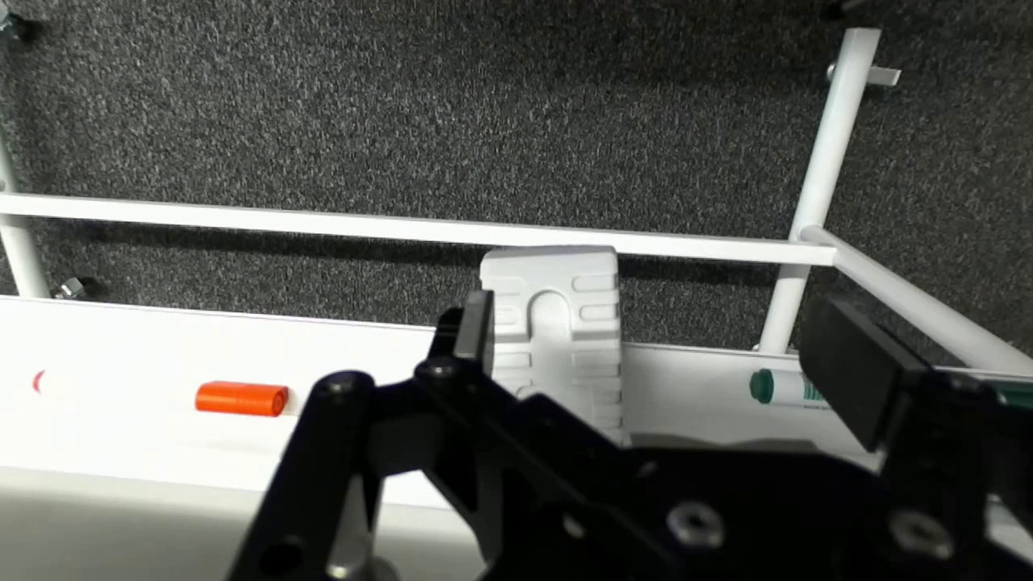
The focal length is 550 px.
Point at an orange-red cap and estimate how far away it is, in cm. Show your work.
Position in the image: (223, 396)
Opposite edges: (196, 394), (286, 401)
Apparent span = √((286 - 196)² + (401 - 394)²) = 90 px
Physical span ≈ 4.5 cm
Depth = focal length × physical span / apparent span = 550 × 4.5 / 90 = 27.5 cm
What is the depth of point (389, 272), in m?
0.996
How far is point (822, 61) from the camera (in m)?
0.810
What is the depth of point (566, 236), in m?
0.731
